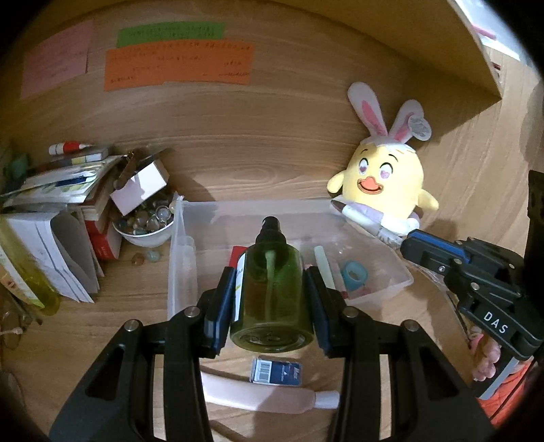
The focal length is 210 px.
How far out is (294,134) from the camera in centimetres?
32.3

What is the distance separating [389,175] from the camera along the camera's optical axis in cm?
28.5

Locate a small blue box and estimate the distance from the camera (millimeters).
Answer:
[276, 371], 168 millimeters

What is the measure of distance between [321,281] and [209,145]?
26.2 centimetres

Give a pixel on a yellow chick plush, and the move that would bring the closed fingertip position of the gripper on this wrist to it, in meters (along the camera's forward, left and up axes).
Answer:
[384,180], offset (0.160, -0.177, 0.098)

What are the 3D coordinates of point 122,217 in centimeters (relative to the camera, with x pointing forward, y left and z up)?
(21.7, 19.0, 0.3)

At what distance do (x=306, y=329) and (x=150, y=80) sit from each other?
0.306 meters

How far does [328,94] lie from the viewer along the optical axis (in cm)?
29.0

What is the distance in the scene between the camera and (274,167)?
352mm

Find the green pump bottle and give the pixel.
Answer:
(272, 289)

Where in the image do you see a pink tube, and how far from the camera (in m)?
[261,396], 0.143 m

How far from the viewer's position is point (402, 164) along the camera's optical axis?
277mm

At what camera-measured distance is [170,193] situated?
0.269 metres

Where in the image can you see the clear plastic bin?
[180,245]

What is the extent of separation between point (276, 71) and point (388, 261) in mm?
303

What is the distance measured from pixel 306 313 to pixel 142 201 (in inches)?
8.93

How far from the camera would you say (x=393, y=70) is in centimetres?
27.8

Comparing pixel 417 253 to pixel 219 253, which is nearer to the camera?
pixel 417 253

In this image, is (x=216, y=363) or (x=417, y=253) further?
(x=216, y=363)

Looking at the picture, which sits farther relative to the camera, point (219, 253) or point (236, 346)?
point (219, 253)

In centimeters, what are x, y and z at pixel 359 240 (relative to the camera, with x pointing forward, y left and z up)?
(30.0, -13.4, -3.1)

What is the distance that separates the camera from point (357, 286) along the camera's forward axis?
0.264 metres
